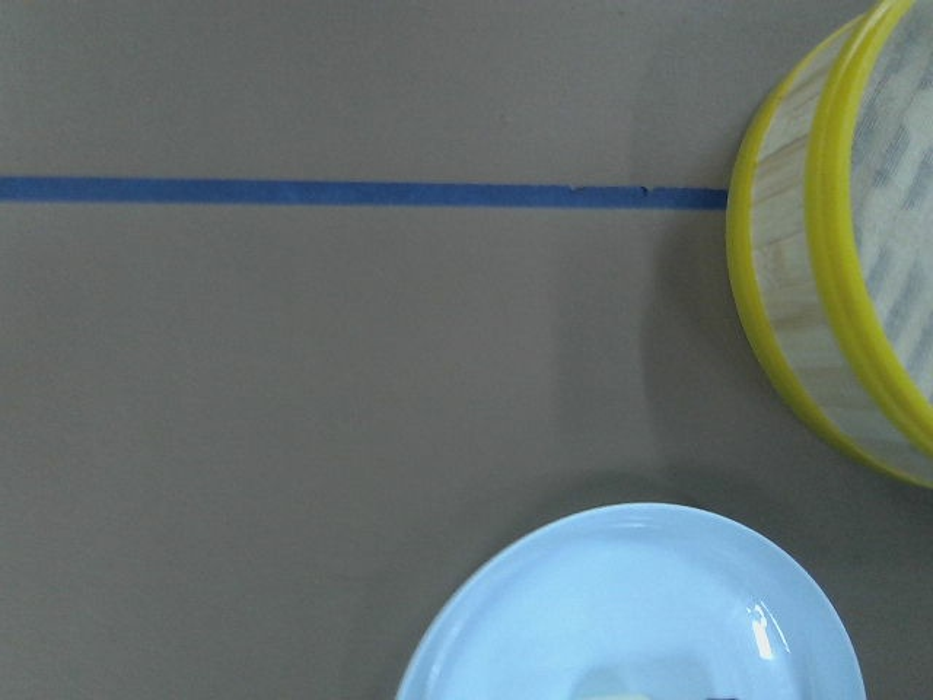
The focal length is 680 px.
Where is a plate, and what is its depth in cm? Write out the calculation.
Pixel: (652, 601)
Edge pixels: (449, 601), (828, 601)
Apparent span = 828 - 449 = 379 px
True span ≈ 14.6 cm
Depth = focal length · true span / apparent span = 680 · 14.6 / 379 = 26.2 cm
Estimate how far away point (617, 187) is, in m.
0.28
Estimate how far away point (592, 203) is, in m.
0.28
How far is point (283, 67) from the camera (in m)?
0.27
